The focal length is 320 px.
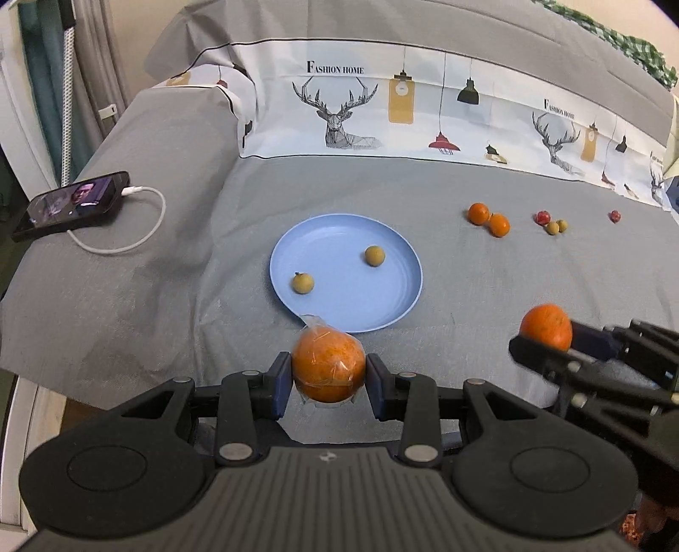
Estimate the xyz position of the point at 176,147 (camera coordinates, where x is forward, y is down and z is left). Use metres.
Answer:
(0.358, -0.180, 0.205)

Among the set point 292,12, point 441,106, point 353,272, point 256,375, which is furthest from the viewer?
point 441,106

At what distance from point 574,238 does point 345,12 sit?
2.235 ft

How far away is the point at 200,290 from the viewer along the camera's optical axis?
38.8 cm

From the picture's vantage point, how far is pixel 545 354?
140 mm

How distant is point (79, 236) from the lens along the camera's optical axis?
0.776 ft

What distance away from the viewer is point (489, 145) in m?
0.667

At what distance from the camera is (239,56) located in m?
0.539

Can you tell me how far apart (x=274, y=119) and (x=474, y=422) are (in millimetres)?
713

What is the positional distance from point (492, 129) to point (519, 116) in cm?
9.2

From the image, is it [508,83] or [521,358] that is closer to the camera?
[521,358]

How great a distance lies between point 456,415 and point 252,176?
563 mm

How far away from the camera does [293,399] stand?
0.326 meters

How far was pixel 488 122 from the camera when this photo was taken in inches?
25.46

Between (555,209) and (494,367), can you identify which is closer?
(494,367)

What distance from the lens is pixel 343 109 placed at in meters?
0.644

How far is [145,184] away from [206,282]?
0.155 meters

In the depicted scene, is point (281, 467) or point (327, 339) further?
point (327, 339)

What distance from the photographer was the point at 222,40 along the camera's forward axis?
52.0 cm

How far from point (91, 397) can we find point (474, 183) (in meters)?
0.697

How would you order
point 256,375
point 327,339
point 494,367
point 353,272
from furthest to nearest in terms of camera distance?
point 353,272 > point 494,367 > point 327,339 > point 256,375

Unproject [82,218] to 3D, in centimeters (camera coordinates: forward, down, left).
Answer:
(23.7, -6.4, 24.7)

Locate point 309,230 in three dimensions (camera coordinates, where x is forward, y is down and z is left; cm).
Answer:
(45.3, -7.6, 3.1)
